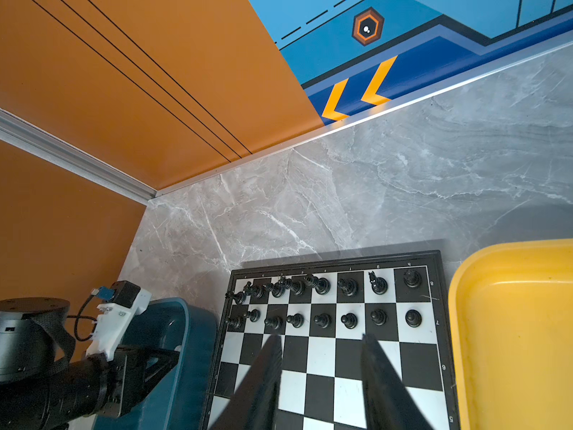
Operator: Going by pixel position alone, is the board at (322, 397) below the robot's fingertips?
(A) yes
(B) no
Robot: (A) yes
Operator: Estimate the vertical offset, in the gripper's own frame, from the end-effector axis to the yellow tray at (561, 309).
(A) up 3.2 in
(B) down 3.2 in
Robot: (B) down 3.2 in
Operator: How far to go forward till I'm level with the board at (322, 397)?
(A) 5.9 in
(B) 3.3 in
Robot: (B) 3.3 in
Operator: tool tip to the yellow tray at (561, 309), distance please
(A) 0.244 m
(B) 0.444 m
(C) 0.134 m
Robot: (A) 0.244 m
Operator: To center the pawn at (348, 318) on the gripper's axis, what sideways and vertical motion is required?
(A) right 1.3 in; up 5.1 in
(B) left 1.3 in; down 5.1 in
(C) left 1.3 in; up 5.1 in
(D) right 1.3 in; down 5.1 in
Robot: (D) right 1.3 in; down 5.1 in
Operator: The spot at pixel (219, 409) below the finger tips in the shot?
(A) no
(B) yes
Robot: (B) yes
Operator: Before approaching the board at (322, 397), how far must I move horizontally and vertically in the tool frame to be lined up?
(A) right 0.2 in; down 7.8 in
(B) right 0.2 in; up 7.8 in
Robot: (A) right 0.2 in; down 7.8 in
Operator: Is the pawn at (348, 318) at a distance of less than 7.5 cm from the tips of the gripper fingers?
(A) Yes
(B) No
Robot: (B) No
